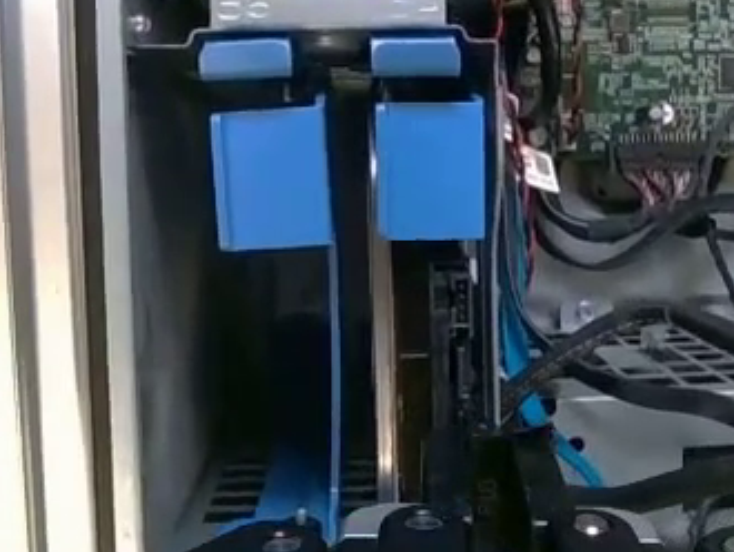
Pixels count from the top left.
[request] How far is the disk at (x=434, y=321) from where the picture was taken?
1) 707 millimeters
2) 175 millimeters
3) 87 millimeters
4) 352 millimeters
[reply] 2
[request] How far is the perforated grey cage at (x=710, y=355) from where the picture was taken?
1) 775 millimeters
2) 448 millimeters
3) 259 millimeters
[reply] 3
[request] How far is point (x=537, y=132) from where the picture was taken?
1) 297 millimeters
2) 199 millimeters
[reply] 1
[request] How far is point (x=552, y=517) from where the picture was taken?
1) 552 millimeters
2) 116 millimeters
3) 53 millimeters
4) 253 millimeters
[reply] 2
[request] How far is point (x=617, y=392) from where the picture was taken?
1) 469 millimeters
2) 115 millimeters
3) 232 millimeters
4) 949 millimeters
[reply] 3
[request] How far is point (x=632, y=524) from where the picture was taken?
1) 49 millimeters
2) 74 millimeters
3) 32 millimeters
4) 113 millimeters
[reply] 4
